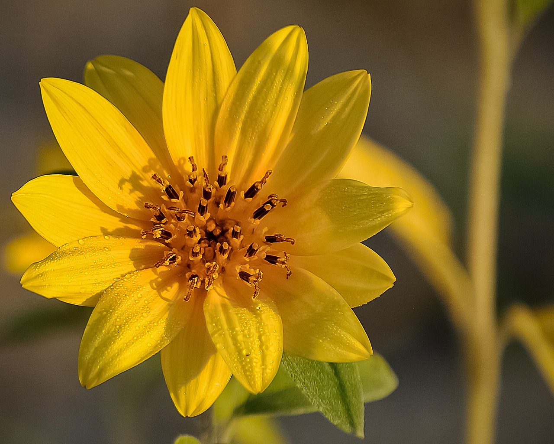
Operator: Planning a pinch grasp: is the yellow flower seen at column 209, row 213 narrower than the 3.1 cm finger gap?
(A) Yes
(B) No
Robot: B
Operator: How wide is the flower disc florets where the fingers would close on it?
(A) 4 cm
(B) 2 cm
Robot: B
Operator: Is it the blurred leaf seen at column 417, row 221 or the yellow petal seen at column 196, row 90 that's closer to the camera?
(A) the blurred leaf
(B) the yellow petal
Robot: B
